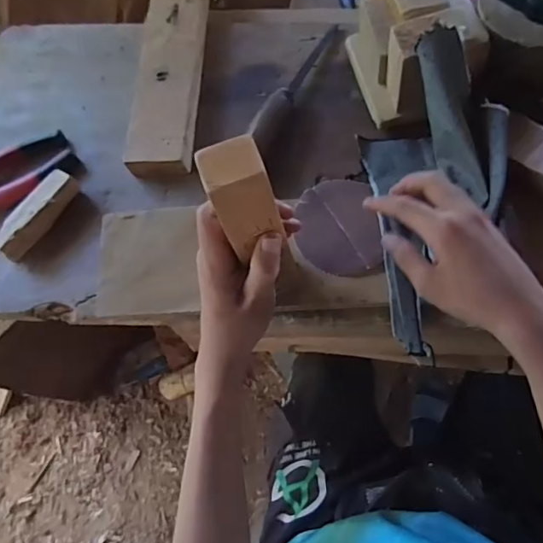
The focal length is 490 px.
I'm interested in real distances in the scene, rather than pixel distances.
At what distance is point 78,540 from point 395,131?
44.50 inches

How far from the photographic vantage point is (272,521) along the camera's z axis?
0.510 m

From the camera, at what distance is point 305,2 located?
2.349 feet

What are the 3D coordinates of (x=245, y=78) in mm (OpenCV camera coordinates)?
(-24, -204, 528)

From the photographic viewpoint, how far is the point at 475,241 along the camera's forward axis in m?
0.295

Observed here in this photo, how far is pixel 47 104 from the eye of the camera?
56.5 cm

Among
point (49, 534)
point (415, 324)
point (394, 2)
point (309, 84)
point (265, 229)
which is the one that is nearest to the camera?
point (265, 229)

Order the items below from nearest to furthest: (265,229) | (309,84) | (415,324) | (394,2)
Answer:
1. (265,229)
2. (415,324)
3. (394,2)
4. (309,84)

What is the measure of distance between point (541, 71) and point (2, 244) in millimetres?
525

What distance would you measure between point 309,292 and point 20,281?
0.272 meters

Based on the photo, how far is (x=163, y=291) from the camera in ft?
1.420

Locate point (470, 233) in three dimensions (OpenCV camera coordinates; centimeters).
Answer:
(12.6, -2.4, 29.7)

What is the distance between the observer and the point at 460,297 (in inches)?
11.85

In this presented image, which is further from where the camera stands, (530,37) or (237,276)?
(530,37)

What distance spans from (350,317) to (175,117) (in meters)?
0.264

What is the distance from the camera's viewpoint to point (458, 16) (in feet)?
1.294

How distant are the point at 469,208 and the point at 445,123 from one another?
0.126 m

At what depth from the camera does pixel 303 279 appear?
41.6 cm

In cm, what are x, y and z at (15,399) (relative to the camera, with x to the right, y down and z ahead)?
(-65.6, 33.5, 135.7)

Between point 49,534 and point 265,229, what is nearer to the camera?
point 265,229

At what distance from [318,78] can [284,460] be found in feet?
1.343

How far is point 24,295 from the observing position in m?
0.474
